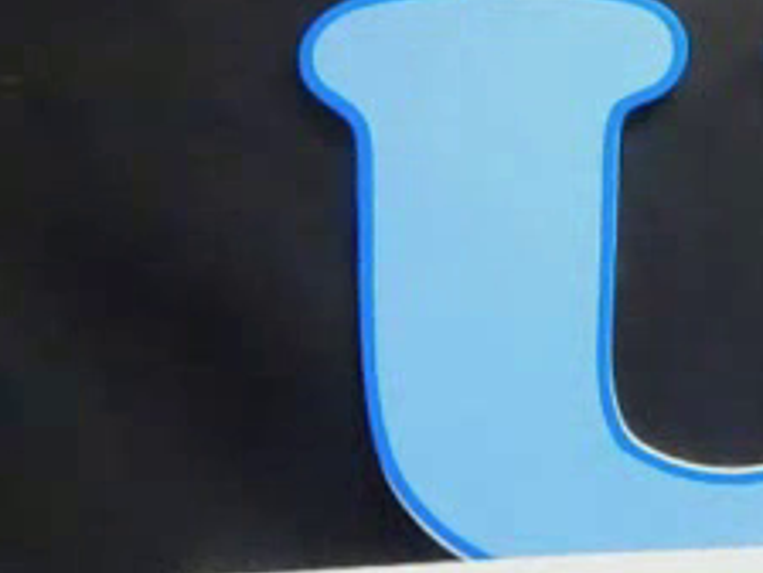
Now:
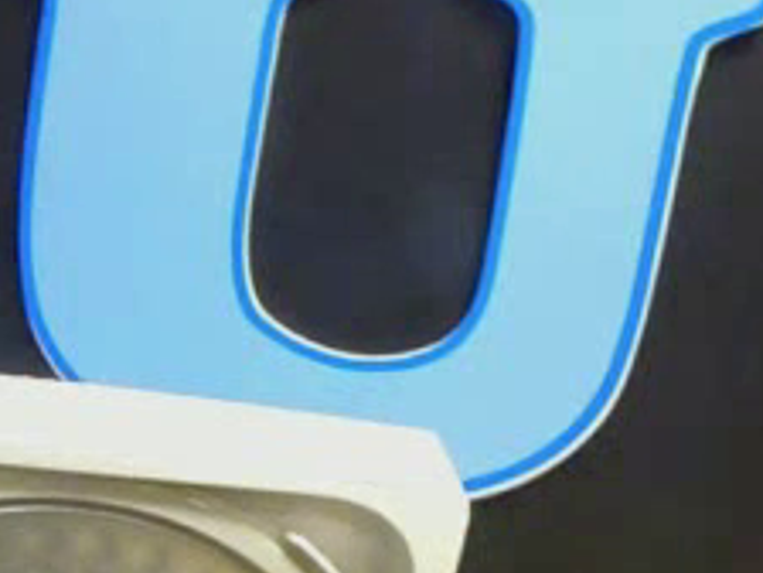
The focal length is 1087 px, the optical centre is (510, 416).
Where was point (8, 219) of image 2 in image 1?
[351, 374]
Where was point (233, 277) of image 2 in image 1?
[602, 408]
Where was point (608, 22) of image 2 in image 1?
out of view
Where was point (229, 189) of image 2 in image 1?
[589, 321]
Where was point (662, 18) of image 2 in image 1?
out of view
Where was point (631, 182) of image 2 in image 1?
out of view
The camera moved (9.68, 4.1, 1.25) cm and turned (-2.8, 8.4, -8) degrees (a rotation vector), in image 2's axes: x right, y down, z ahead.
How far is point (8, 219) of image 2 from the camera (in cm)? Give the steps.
Match in image 1: (351, 374)
Lens distortion: too large to triangulate
Depth by eye ≈ 46.8 cm
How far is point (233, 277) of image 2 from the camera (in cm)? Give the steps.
Match in image 1: (602, 408)
Lens distortion: too large to triangulate
Depth by eye ≈ 46.9 cm
